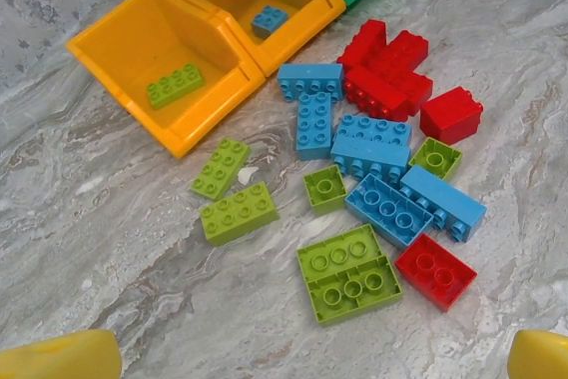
### Compute the depth of the small lime brick @ (184, 80) in camera coordinates.
17.4 in

### dist the green brick @ (213, 184) to the small lime brick @ (184, 80)?
6.1 in

### How long do you think the small lime brick @ (184, 80) is?
2.5 in

### How far does the camera sit from the green brick @ (213, 184)?
14.3 in

